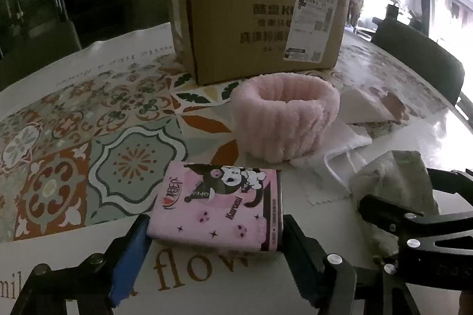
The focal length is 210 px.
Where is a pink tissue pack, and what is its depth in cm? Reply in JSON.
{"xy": [208, 206], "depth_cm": 10.9}
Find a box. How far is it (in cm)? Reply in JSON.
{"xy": [235, 11], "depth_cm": 17.6}
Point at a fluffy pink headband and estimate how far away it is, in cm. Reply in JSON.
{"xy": [284, 113], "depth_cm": 12.3}
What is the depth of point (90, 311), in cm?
4.6
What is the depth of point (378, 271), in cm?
6.2
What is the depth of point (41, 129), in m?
0.215
